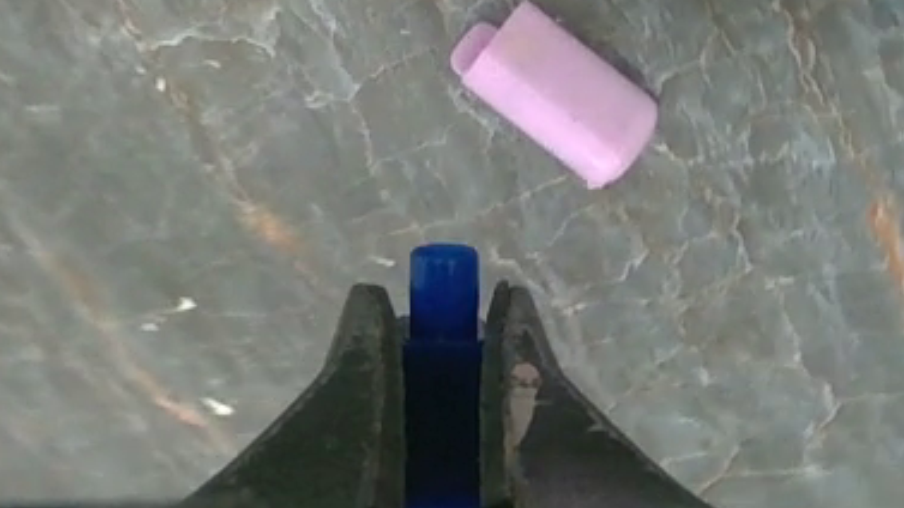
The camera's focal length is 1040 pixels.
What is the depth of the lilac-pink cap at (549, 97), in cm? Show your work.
Actual size ≈ 2.2 cm
Opposite edges: (523, 130), (588, 50)
Size in pixels = √((588 − 523)² + (130 − 50)²) = 103 px
Distance = focal length × actual size ÷ size in pixels = 1040 × 2.2 ÷ 103 = 22.2 cm
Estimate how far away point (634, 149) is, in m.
0.220
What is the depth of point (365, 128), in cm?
26.7
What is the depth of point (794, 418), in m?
0.265
